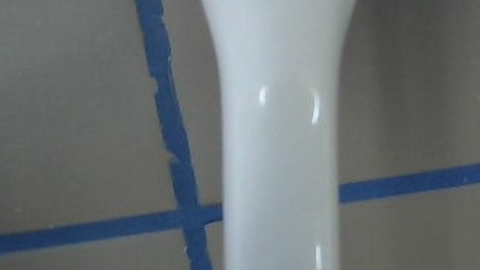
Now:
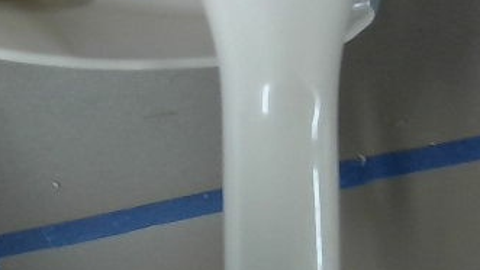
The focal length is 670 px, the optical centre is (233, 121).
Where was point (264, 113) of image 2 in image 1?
moved
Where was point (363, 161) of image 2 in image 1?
out of view
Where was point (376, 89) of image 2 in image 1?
out of view
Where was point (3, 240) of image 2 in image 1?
out of view
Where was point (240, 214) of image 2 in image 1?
moved
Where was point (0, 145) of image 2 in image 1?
out of view
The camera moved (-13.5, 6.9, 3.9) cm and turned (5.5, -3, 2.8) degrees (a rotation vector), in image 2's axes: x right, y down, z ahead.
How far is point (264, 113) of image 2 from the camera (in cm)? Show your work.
Same point in image 1: it moved, so can't triangulate
Estimated depth ≈ 12.7 cm
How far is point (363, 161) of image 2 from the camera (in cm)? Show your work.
Same point in image 1: out of view, so can't triangulate
Estimated depth ≈ 25.2 cm
